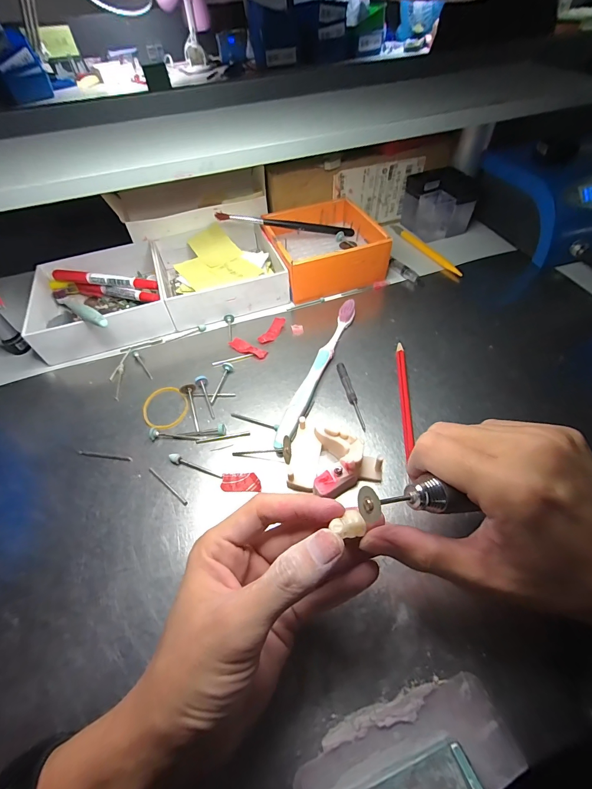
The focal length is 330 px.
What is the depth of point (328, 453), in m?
0.223
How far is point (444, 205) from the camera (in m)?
0.414
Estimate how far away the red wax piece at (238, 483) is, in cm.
24.6
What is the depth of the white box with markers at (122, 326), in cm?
36.9
